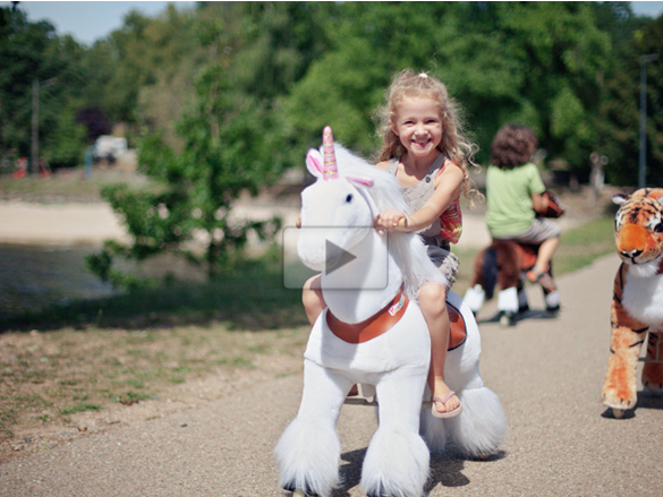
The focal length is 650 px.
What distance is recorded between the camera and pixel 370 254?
3056 mm

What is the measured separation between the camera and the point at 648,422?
4.33 meters

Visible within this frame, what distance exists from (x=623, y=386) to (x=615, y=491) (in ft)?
3.58

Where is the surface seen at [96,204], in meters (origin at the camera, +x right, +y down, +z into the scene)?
(-10.42, -1.97, 29.20)

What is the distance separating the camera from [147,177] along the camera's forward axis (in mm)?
9203

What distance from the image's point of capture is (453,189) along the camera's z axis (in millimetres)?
3280

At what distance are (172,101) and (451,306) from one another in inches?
1577

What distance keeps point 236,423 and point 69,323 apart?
13.5 feet

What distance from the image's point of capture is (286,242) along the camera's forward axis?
15.0 metres

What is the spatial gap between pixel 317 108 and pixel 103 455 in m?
28.7

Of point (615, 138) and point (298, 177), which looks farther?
point (298, 177)

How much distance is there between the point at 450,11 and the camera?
27922mm

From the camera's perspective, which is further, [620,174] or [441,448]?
[620,174]

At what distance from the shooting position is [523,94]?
1120 inches

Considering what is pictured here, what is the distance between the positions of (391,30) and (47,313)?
80.4 feet

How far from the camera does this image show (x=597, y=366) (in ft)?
18.9

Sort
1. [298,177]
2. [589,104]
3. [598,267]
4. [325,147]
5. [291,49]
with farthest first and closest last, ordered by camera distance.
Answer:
1. [298,177]
2. [291,49]
3. [589,104]
4. [598,267]
5. [325,147]

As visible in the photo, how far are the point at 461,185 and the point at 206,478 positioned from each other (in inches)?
83.9

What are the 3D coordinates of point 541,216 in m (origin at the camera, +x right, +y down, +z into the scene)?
(2.45, -0.37, 7.48)

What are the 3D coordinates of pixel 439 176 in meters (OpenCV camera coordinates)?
(0.56, -0.38, 3.38)

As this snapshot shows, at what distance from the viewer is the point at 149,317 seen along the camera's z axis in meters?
8.32

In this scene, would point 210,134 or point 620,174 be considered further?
point 620,174

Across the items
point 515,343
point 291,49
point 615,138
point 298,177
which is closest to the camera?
point 515,343
